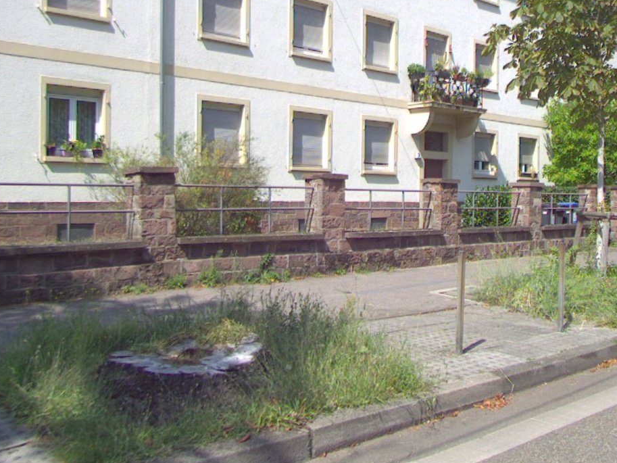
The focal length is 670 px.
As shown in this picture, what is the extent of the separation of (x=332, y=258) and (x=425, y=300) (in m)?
2.73

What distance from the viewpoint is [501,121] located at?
23648 millimetres

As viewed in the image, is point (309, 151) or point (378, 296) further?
point (309, 151)

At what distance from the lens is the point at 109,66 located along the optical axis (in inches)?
574

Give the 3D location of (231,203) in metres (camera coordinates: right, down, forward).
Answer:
(-1.13, -0.41, 9.98)

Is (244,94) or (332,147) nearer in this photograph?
(244,94)

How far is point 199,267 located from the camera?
934cm

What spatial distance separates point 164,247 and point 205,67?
808cm

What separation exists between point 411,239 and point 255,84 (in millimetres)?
7001

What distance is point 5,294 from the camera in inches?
305

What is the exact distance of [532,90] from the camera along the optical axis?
30.8ft

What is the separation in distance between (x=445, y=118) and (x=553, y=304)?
48.0 ft

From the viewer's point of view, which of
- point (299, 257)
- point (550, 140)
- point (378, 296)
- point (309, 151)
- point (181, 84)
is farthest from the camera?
point (550, 140)

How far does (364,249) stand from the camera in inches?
446

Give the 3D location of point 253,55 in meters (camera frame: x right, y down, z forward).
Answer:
(-1.40, -4.32, 16.88)

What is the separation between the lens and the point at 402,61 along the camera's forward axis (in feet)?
66.6

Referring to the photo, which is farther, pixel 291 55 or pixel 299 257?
pixel 291 55

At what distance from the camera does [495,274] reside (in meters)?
8.80

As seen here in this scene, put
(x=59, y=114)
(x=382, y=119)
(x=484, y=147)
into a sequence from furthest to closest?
(x=484, y=147) → (x=382, y=119) → (x=59, y=114)

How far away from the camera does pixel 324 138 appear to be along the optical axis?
18696 mm

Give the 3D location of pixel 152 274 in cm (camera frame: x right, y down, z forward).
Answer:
(-204, 54, 890)

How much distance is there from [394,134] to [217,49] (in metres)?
6.47

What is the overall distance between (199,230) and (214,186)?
939 mm
